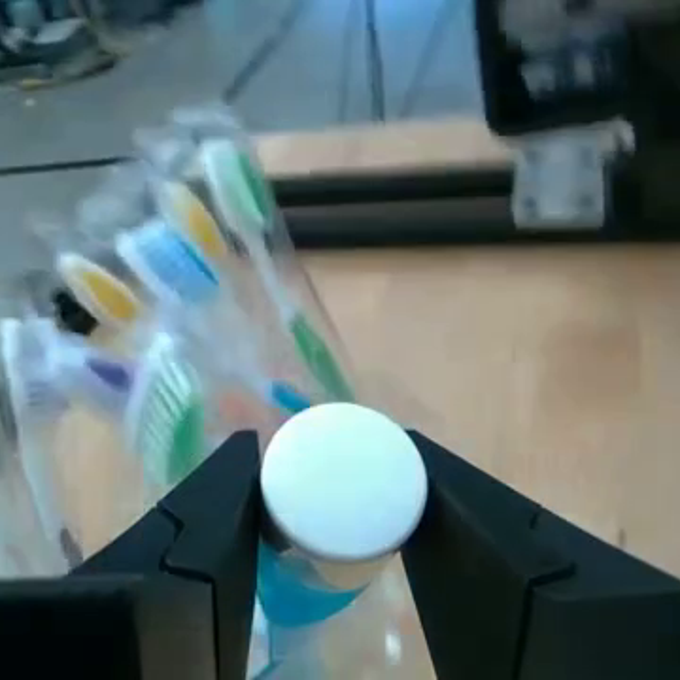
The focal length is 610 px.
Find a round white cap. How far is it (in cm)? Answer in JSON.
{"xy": [342, 473], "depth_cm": 8.7}
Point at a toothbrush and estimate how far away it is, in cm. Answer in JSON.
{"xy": [237, 186], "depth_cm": 19.4}
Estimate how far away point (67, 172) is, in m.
2.798
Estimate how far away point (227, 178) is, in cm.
19.2
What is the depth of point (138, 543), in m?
0.066
